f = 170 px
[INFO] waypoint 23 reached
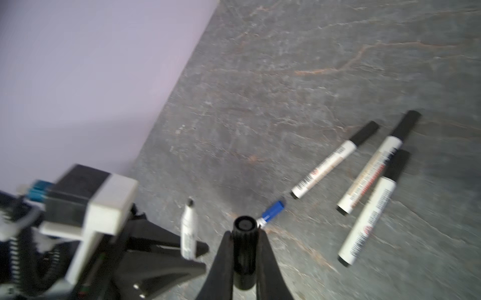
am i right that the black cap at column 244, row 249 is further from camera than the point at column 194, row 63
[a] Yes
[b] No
[b] No
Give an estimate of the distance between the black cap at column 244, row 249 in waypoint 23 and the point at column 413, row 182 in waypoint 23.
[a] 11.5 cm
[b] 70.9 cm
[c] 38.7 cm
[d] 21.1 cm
[d] 21.1 cm
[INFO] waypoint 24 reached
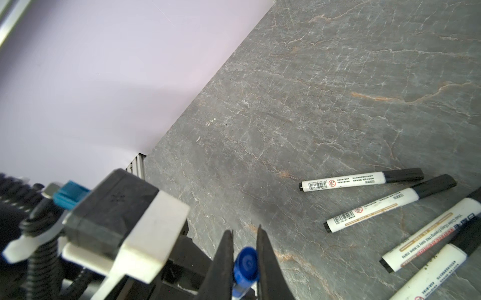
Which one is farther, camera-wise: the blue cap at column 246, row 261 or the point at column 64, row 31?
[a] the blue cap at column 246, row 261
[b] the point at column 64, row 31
[b] the point at column 64, row 31
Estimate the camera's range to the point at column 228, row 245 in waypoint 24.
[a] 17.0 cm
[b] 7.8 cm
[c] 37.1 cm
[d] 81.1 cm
[b] 7.8 cm
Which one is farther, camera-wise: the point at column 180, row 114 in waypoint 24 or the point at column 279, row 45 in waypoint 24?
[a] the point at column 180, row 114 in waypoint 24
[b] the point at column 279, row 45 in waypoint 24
[a] the point at column 180, row 114 in waypoint 24
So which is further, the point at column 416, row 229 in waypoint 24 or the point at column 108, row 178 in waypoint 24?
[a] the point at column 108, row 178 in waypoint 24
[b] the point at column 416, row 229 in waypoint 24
[b] the point at column 416, row 229 in waypoint 24
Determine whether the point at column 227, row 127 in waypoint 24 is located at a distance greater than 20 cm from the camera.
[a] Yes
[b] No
[a] Yes
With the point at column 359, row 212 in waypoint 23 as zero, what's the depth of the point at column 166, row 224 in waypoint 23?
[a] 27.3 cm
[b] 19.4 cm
[b] 19.4 cm
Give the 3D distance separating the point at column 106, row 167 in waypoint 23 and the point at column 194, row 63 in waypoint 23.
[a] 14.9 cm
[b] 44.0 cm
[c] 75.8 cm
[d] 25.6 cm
[b] 44.0 cm
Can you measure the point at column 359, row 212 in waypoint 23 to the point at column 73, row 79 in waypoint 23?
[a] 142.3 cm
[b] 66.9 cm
[b] 66.9 cm
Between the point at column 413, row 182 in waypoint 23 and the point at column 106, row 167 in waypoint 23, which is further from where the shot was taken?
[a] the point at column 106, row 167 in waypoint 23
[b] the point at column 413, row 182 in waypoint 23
[a] the point at column 106, row 167 in waypoint 23
